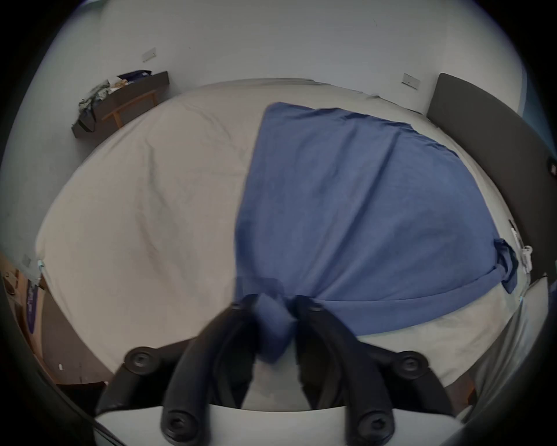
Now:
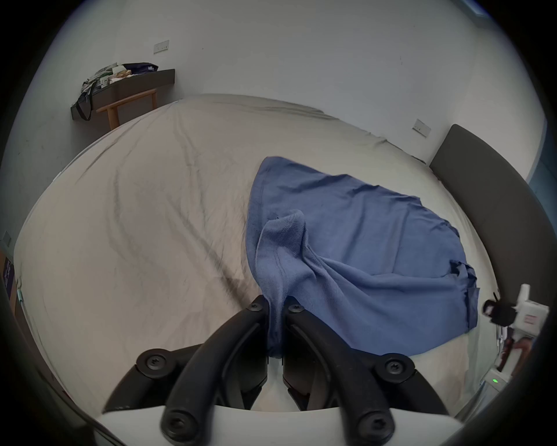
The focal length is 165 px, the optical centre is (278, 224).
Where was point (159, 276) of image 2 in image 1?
[197, 166]
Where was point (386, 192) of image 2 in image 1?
[377, 119]
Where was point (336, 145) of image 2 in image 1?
[328, 98]
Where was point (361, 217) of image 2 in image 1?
[355, 128]
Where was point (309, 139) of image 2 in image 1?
[303, 95]
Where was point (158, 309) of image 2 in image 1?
[195, 183]
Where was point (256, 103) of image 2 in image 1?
[250, 82]
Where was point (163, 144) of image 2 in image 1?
[180, 115]
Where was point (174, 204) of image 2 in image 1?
[203, 135]
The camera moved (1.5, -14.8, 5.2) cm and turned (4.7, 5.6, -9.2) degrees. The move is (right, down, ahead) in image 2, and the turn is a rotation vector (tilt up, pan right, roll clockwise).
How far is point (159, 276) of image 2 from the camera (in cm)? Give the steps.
Same point in image 1: (197, 166)
Lens distortion: too large to triangulate
Depth by eye ≈ 15.5 cm
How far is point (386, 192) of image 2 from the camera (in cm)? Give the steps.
Same point in image 1: (377, 119)
Lens distortion: too large to triangulate
Depth by eye ≈ 37.2 cm
